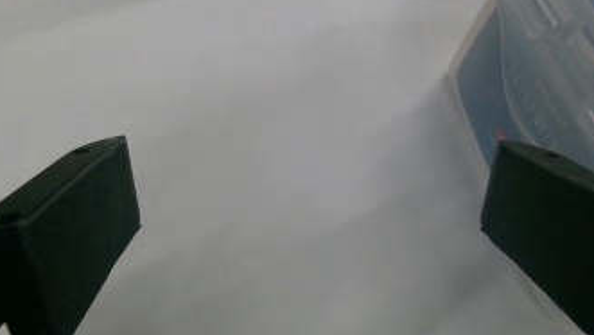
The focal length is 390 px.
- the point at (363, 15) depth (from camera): 185 mm
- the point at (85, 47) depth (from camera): 159 mm
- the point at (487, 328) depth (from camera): 119 mm
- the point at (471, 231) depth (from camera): 135 mm
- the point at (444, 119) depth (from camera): 159 mm
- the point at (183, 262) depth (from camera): 120 mm
